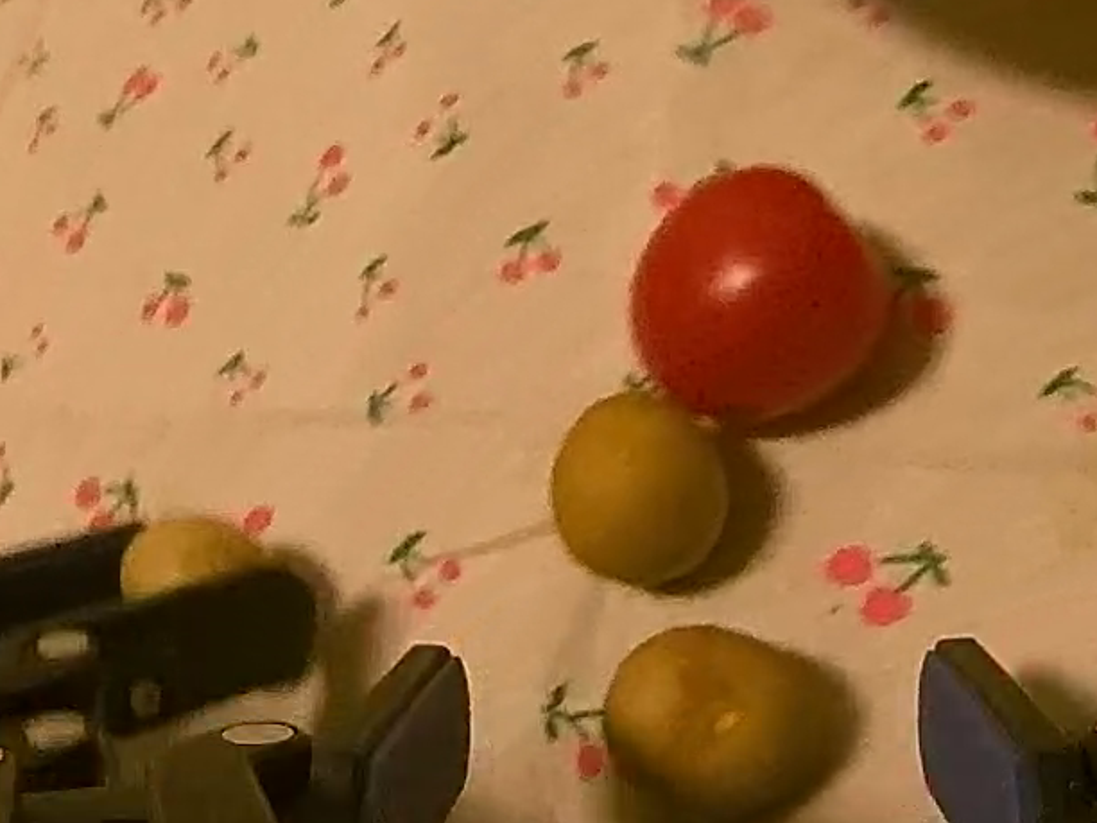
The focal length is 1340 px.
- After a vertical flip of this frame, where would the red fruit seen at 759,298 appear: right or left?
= right
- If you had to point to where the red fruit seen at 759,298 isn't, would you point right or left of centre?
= left
